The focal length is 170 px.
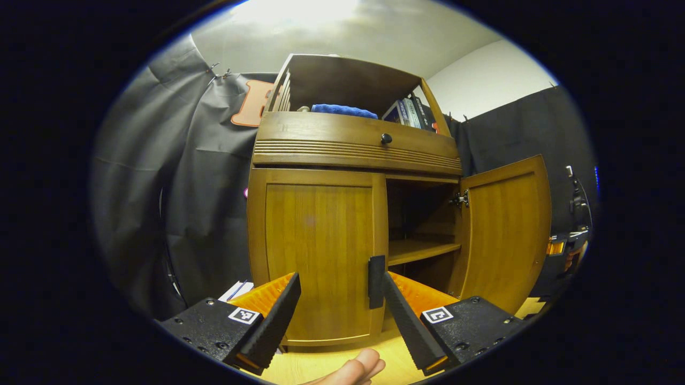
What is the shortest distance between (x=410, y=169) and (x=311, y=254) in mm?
282

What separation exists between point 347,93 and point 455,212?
670 mm

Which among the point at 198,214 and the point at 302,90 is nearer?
the point at 198,214

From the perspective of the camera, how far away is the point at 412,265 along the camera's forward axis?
2.069 feet

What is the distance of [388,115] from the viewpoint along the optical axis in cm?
63.2

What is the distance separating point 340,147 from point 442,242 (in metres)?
0.44

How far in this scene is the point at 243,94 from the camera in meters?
0.57

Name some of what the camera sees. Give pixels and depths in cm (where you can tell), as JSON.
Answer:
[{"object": "blue folded cloth", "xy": [344, 110], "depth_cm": 37.4}, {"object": "pale wooden table", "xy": [331, 369]}, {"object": "round knob", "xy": [385, 138], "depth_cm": 33.0}, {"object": "double-door shoe cabinet", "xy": [353, 214], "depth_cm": 31.2}]

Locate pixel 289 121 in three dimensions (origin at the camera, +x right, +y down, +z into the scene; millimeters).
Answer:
(-109, -176, 312)

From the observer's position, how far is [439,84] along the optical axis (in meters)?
1.24

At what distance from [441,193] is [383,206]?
10.84 inches

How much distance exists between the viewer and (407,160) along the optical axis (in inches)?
13.81

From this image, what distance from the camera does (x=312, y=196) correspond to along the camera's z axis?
0.974 ft

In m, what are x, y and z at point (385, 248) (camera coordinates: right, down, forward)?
(0.085, 0.119, 0.315)

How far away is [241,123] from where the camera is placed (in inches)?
22.44

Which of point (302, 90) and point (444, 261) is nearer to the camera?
point (444, 261)

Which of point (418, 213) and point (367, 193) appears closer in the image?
point (367, 193)

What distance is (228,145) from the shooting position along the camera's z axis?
1.739 feet
